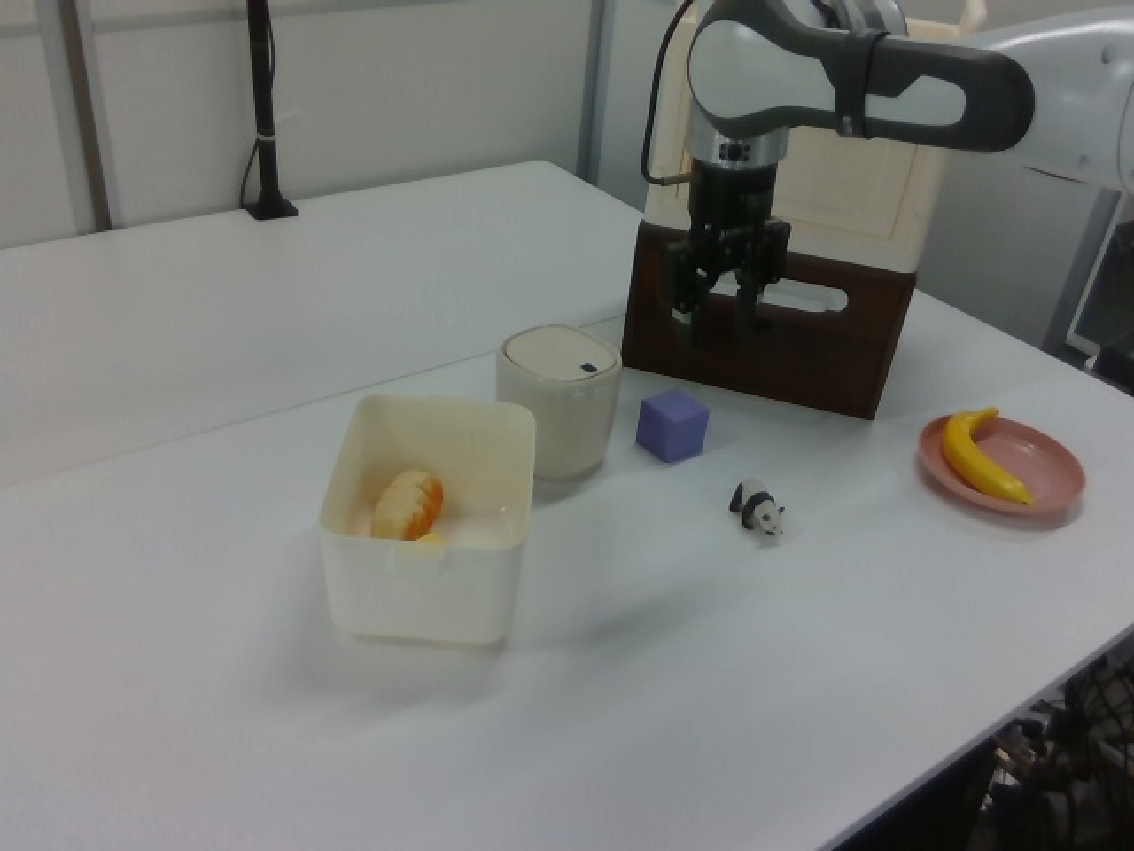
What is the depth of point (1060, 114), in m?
0.637
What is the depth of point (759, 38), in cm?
73.1
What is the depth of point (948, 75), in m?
0.655
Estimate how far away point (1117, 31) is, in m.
0.625
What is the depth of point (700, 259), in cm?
96.1
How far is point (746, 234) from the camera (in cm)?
97.4
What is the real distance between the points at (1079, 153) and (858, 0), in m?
0.222
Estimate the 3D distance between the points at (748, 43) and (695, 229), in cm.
23.4
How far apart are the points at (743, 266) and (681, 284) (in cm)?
7.4
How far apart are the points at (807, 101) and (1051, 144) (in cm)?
15.8
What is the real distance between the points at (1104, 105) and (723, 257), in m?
0.378
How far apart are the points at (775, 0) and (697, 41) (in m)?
0.060
